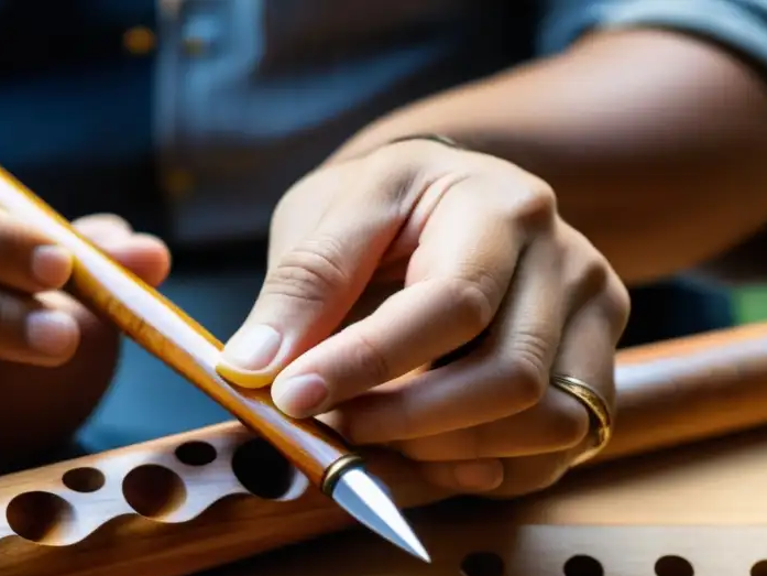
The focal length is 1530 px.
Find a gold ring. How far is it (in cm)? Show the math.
Position in the image: (594, 413)
Edges: (570, 376), (603, 448)
Apparent span = sqrt((603 - 570)^2 + (448 - 376)^2) = 79 px
True span ≈ 1.9 cm
Distance = focal length * true span / apparent span = 1530 * 1.9 / 79 = 36.8 cm
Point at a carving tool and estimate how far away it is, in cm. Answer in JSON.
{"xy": [91, 274], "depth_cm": 38.1}
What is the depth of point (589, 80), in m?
0.487
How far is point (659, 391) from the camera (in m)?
0.402
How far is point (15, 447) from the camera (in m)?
0.418
